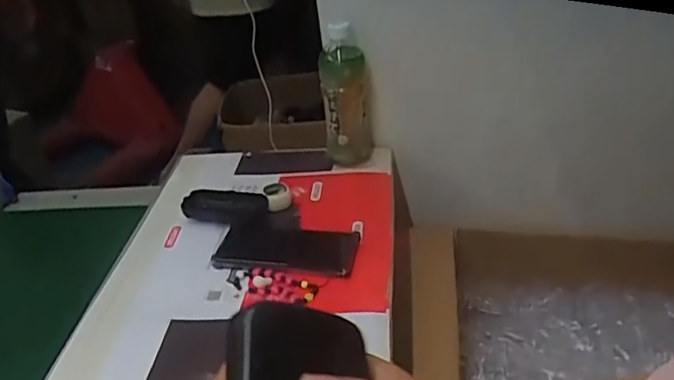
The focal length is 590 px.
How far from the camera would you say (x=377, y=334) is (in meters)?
0.607

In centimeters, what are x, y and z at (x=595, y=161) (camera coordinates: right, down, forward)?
(37.9, -4.2, 87.1)

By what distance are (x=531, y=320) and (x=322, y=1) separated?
21.70 inches

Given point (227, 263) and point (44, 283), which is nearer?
point (227, 263)

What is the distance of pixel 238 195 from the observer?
0.773 m

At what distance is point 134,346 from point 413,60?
1.404 feet

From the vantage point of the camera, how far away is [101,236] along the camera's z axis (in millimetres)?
869

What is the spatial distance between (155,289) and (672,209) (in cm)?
85.2

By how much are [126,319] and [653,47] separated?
0.695m

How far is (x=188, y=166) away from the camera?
0.880 metres

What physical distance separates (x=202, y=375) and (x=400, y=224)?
393 mm

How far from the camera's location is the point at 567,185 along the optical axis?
91.0cm

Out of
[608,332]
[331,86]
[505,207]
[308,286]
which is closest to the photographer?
[308,286]

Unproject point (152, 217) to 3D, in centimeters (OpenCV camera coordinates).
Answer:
(-23.4, 3.5, 75.2)

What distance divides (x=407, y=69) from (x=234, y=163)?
1.232 feet

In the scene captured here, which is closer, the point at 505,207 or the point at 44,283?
the point at 44,283

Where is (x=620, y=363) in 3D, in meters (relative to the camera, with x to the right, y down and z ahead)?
(0.392, 0.240, 0.820)

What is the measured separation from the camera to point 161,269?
70.7 centimetres

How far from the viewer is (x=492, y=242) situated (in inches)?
35.78

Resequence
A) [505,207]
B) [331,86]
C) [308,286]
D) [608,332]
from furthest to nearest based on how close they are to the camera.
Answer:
[505,207] → [608,332] → [331,86] → [308,286]

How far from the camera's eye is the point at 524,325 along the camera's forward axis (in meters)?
0.884

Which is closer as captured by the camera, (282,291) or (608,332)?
(282,291)

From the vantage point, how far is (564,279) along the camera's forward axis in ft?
2.989
